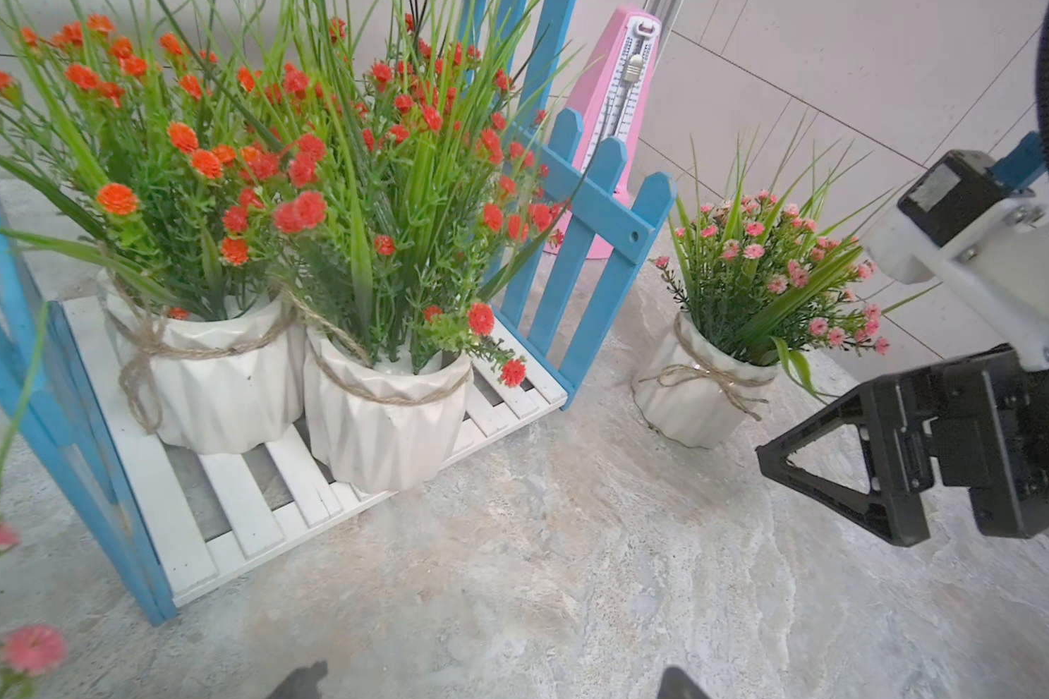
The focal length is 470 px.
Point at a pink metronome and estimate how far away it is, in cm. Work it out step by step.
Pixel: (609, 90)
Edge pixels: (570, 95), (643, 108)
Size in the image = √((643 - 570)² + (108 - 95)²) = 74 px
Real size ≈ 6.9 cm
Distance from the camera = focal length · real size / size in the image = 470 · 6.9 / 74 = 43.8 cm
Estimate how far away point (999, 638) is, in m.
0.331
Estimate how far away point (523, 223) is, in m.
0.167
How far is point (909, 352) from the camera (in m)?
0.511
